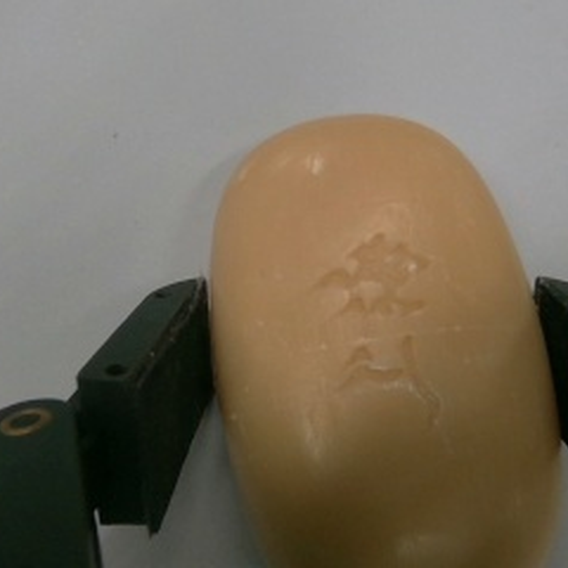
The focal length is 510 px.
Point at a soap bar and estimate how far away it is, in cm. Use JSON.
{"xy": [386, 396], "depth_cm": 7.1}
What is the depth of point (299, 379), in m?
0.073
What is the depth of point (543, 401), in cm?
7.8
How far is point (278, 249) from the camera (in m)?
0.080
